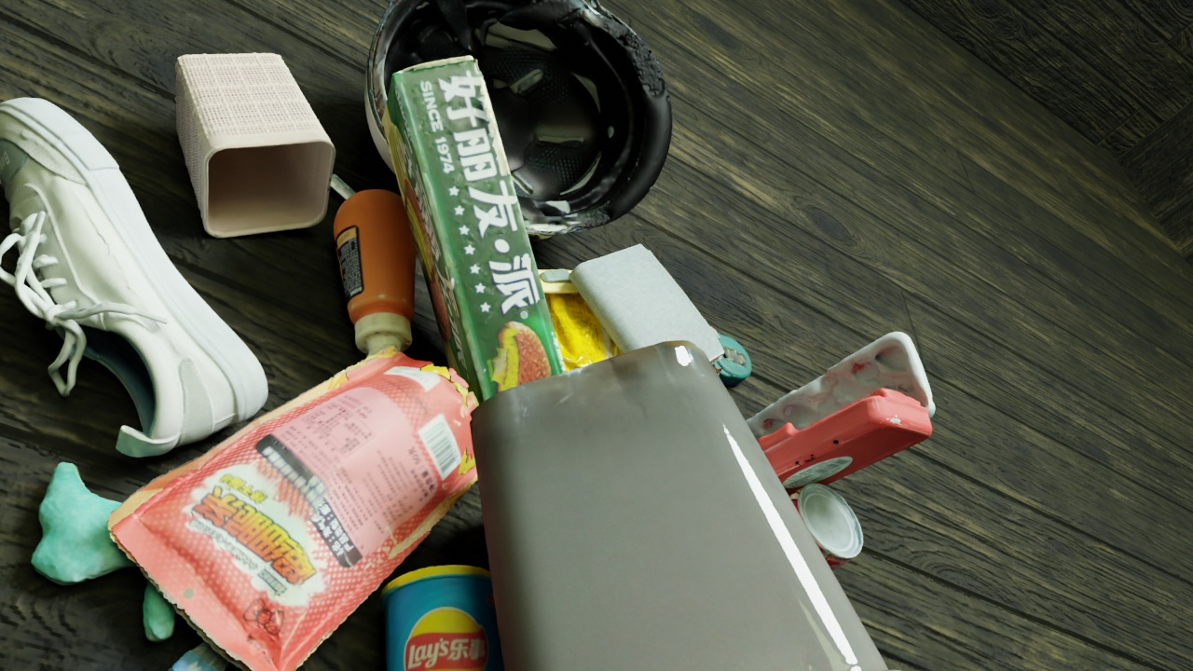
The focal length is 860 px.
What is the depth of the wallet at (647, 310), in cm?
75.8
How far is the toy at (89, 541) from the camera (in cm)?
45.9
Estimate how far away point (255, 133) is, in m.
0.598
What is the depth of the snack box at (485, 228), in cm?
61.5
